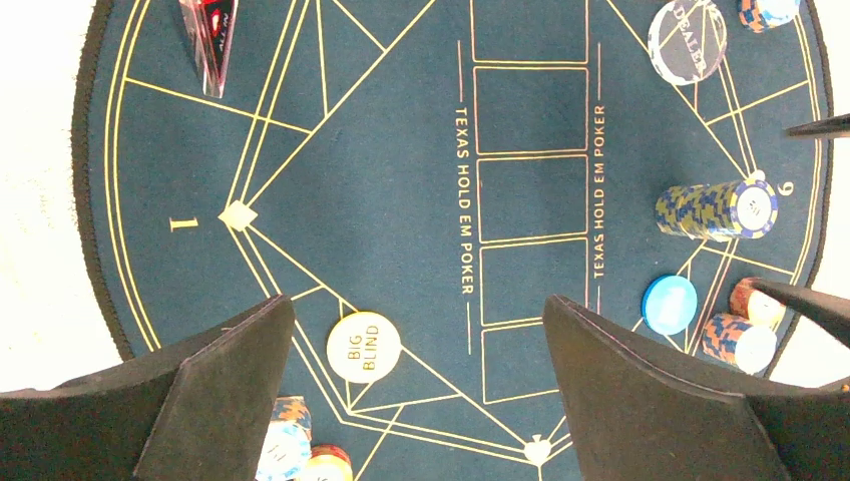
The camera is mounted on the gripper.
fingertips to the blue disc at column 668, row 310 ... 0.289 meters.
